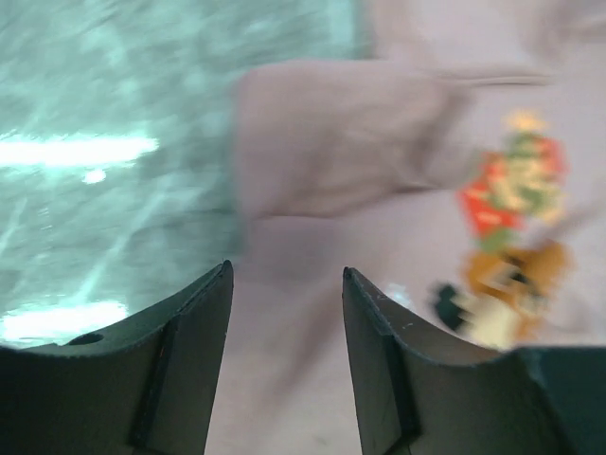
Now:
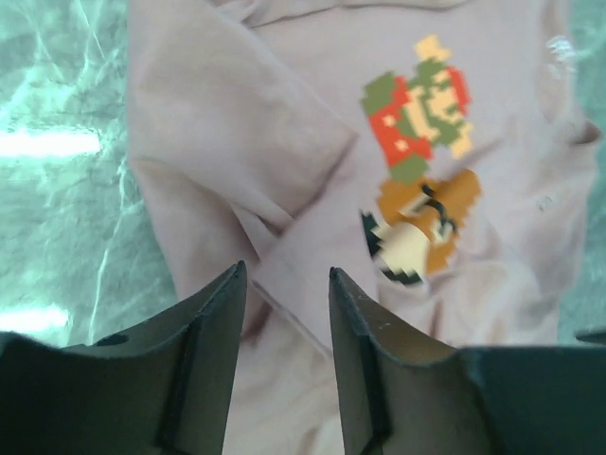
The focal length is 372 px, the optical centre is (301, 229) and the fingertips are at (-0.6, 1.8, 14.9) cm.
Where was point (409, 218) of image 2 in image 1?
[496, 291]
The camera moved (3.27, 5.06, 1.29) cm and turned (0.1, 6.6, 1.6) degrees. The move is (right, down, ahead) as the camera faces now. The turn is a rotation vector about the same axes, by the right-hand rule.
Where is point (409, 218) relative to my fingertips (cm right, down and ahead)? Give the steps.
In image 1: (496, 291)
Lens distortion: small
Without the rotation = (496, 291) rotated by (-0.1, -6.6, -1.6) degrees = (446, 284)
Shift in y = 284 − 218 = 66 px
Pixels from centre = 284 − 229 = 55 px
Depth = (focal length × move down − pixels from centre × move ahead) ÷ shift = (372 × 5.06 − 55 × 1.29) ÷ 66 = (1882.32 − 70.95) ÷ 66 = 1811.37 ÷ 66 = 27.4 cm
Right of the camera = (x − centre x) × depth ÷ focal length = (409 − 301) × 27.4 ÷ 372 = 8.0 cm
Down from the camera = (y − centre y) × depth ÷ focal length = (218 − 229) × 27.4 ÷ 372 = -0.8 cm
Offset = (right, down, depth) − fingertips = (8.0, -0.8, 27.4) − (-0.6, 1.8, 14.9) = (8.6, -2.6, 12.5) cm
Between the fingers? no
